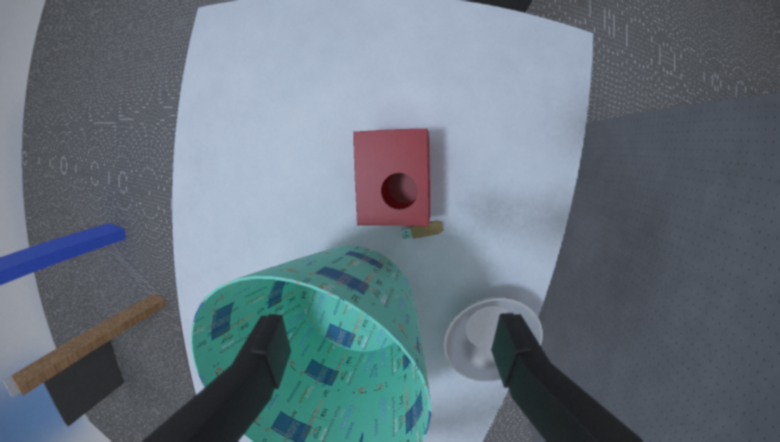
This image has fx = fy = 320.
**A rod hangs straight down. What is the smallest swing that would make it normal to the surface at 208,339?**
82°

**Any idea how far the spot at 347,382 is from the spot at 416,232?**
215 mm

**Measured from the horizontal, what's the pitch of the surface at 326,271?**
81°

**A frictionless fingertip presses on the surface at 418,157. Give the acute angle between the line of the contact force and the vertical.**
0°

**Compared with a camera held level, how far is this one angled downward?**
75°

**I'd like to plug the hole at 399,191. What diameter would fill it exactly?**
39 mm

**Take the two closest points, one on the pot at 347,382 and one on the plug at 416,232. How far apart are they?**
32 mm

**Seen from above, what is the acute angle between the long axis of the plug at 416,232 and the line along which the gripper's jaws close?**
13°

